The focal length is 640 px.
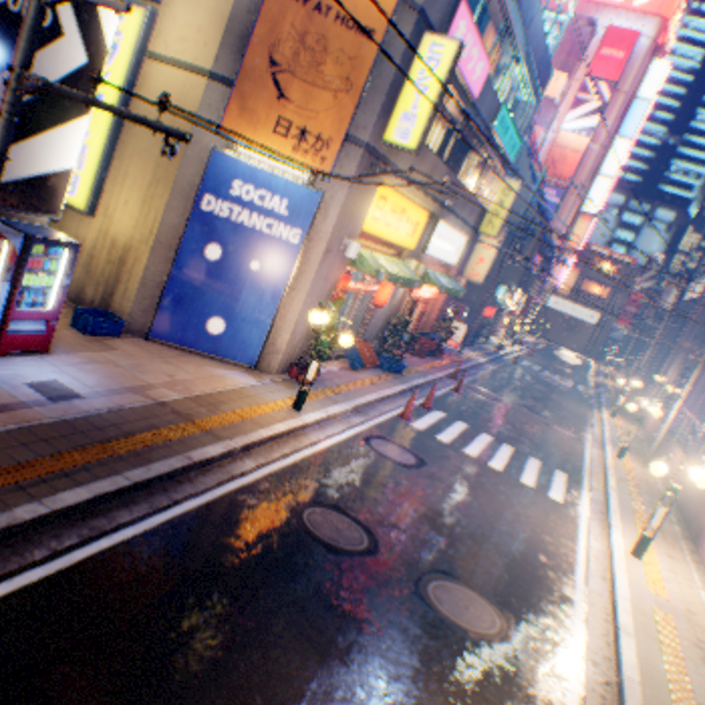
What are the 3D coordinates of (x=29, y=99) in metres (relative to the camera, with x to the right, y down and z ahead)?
(-4.86, -3.79, 9.17)

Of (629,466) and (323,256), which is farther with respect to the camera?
(629,466)

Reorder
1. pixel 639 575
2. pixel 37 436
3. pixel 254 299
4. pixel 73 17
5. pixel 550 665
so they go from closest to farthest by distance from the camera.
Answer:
pixel 37 436 → pixel 550 665 → pixel 73 17 → pixel 639 575 → pixel 254 299

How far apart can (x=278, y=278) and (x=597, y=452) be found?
599 inches

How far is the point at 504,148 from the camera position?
2645cm

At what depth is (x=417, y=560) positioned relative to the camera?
32.4 feet

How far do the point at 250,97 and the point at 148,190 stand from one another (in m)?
2.92

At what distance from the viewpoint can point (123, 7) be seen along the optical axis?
237 inches

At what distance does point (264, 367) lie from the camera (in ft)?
50.8

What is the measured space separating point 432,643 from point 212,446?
4358mm

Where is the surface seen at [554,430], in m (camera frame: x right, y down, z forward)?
(7.47, 2.93, 25.41)

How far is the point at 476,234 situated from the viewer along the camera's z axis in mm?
29281

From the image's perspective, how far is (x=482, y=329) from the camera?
46358mm

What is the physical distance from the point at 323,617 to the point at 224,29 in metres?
11.1

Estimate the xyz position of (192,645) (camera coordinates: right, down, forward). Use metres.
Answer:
(-1.56, 2.82, 6.04)

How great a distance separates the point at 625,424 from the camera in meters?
33.8

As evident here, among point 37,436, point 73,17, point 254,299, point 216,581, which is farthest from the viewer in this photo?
point 254,299

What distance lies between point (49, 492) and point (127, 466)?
4.65 ft

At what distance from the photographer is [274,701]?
585 centimetres

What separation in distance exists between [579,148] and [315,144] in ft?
166

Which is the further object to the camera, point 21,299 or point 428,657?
point 21,299

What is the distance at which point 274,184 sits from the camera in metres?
13.9

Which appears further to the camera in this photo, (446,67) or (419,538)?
(446,67)
